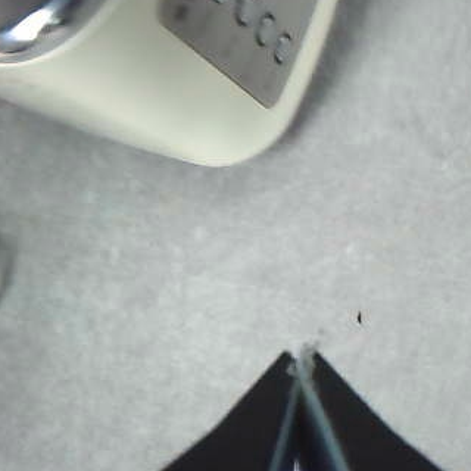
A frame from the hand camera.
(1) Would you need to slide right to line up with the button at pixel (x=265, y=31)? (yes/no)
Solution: No
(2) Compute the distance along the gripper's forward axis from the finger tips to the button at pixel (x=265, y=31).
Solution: 18.2 cm ahead.
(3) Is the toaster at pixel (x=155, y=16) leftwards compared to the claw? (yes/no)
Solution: Yes
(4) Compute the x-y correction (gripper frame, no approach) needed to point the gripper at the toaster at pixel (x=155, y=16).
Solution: Shift 5.2 cm left and 6.0 cm up.
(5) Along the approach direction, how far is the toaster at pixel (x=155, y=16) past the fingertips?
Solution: It's 11.8 cm.
